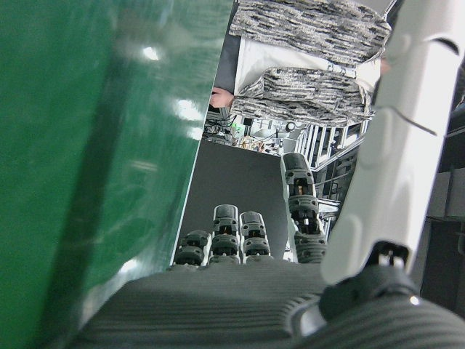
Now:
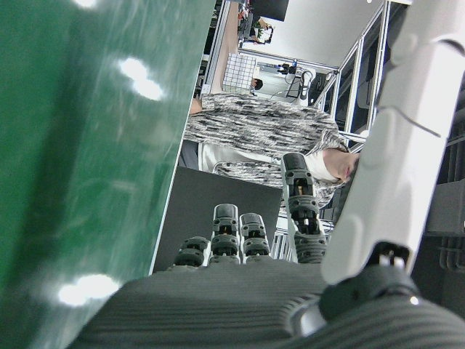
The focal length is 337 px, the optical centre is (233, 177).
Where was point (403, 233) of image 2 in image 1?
on the gripper
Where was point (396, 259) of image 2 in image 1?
on the gripper
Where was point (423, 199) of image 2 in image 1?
on the gripper
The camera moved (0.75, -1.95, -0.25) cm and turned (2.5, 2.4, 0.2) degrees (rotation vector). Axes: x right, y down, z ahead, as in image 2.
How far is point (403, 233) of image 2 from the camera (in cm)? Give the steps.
Match in image 1: it moves with the camera, so can't triangulate
Depth by eye ≈ 6.7 cm
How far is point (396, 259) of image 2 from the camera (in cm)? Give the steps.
Match in image 1: it moves with the camera, so can't triangulate
Depth by eye ≈ 6.7 cm
